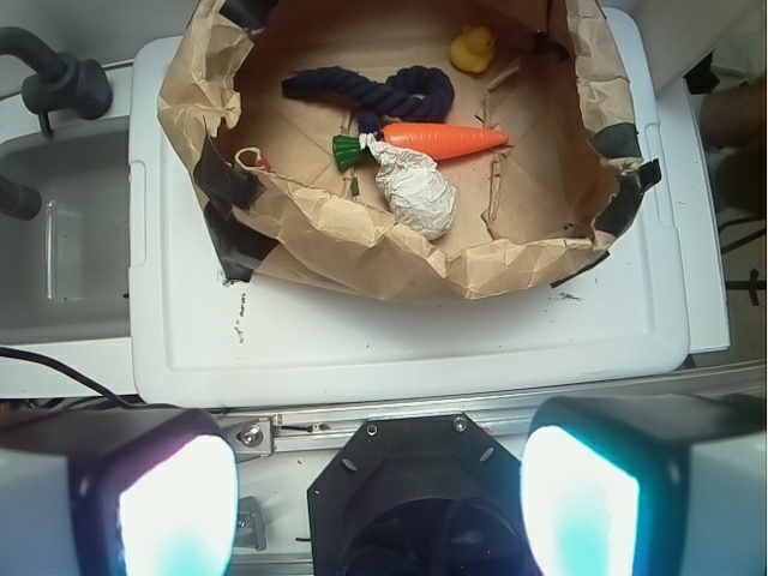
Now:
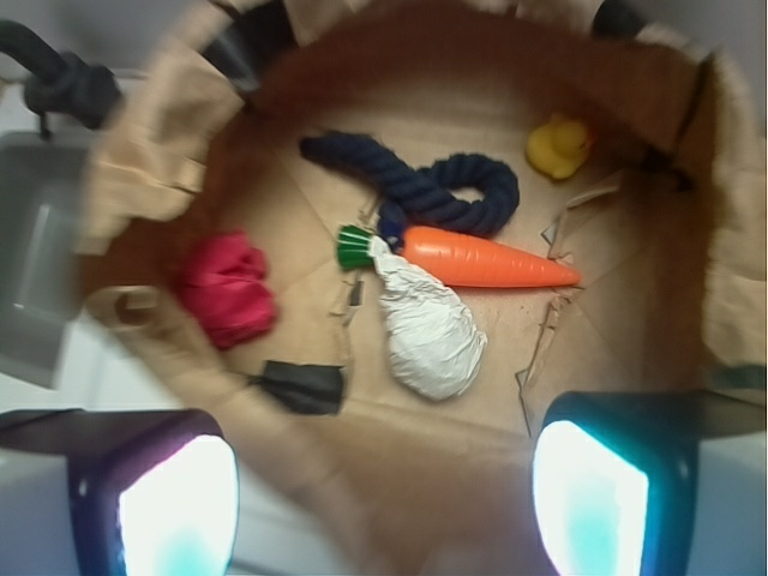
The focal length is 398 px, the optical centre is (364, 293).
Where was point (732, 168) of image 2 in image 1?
[578, 18]
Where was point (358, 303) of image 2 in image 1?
[357, 193]
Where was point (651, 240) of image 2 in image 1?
[551, 101]
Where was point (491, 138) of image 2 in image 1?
[422, 54]
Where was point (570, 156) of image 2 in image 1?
[482, 54]
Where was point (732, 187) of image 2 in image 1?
[580, 30]
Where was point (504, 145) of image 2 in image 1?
[433, 58]
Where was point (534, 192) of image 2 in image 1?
[463, 87]
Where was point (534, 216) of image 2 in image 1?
[467, 104]
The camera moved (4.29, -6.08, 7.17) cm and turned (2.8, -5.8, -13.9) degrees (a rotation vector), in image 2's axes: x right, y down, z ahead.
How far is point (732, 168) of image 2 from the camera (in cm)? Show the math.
Match in image 1: (578, 18)
Lens distortion: too large to triangulate
Depth: about 11.4 cm
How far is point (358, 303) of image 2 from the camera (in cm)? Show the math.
Match in image 1: (357, 193)
Lens distortion: small
With the camera's turn undone = (357, 193) rotated by (-2.8, 5.8, 13.9) degrees = (419, 219)
Shift in y = 219 - 303 = -84 px
Pixels from centre = 219 - 293 = -74 px
Depth = (focal length * move down - pixels from centre * move ahead) / shift = (398 * (-6.08) - (-74) * 7.17) / (-84) = (-2419.84 - (-530.58)) / (-84) = -1889.26 / (-84) = 22.5 cm
